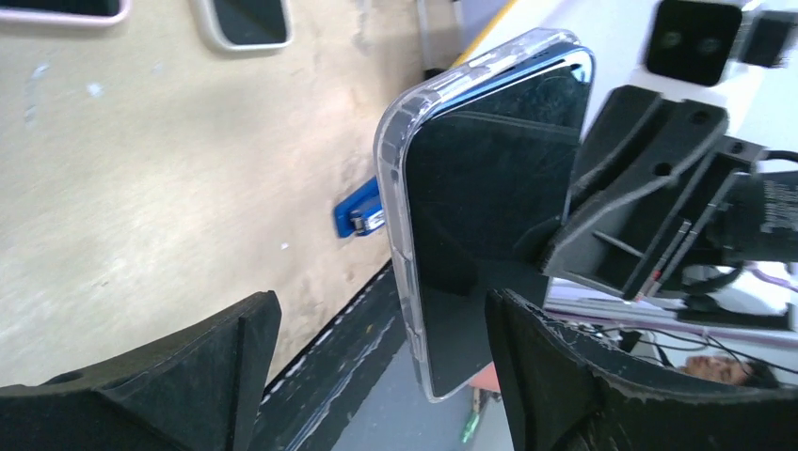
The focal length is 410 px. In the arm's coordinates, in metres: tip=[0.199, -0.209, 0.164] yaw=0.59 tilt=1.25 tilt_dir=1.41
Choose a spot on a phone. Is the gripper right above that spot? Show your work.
Phone: pixel (483, 173)
Where the gripper would land: (383, 297)
Error right in the picture: about -0.007 m (measured parallel to the ground, though from here the point appears right of the landing spot)
Error up in the picture: about 0.043 m
Picture right, in the arm's axes = (cos(yaw), sin(yaw)) = (cos(0.59), sin(0.59)) = (0.831, 0.556)
Picture up, in the arm's axes = (-sin(yaw), cos(yaw)) = (-0.556, 0.831)
Move = error right * picture right + error up * picture up = -0.007 * (0.831, 0.556) + 0.043 * (-0.556, 0.831) = (-0.030, 0.032) m
New position = tip + move = (0.199, -0.209) + (-0.030, 0.032) = (0.169, -0.177) m
Distance to move = sqrt((-0.030)^2 + 0.032^2) = 0.044 m
Lined up (within 0.02 m)? 0.044 >= 0.02, so no
